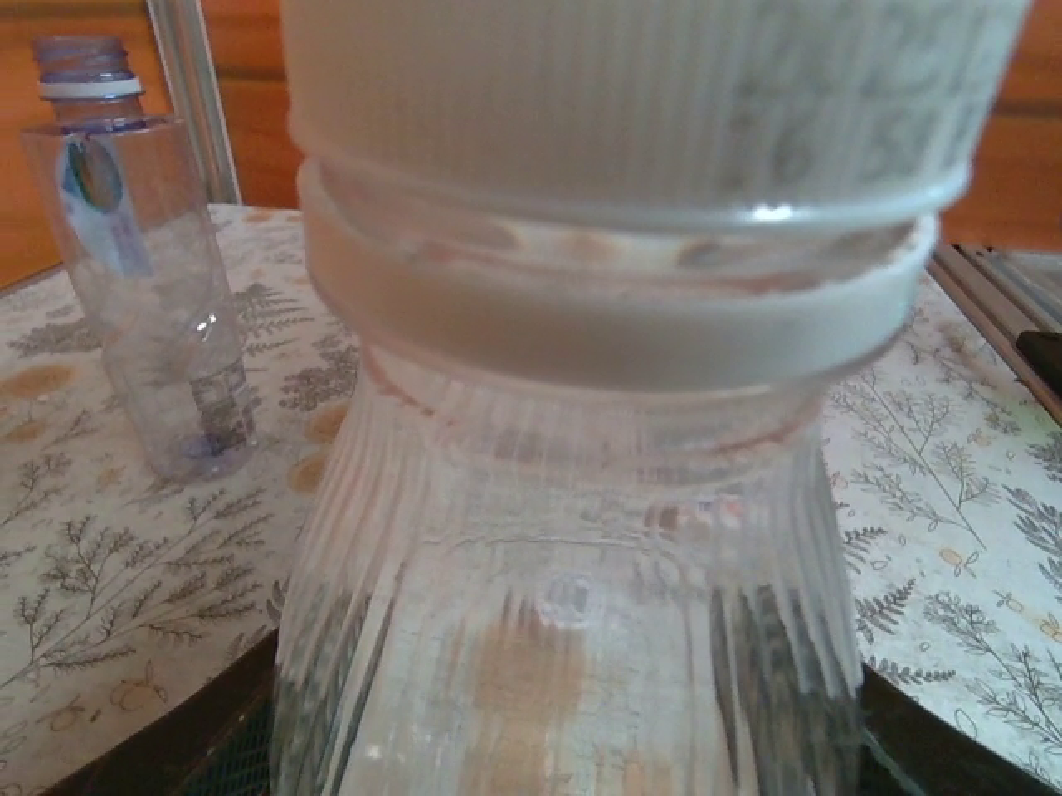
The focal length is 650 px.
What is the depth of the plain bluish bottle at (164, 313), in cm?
25.2
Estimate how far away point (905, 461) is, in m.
0.33
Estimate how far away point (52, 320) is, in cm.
44.1
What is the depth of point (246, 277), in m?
0.51
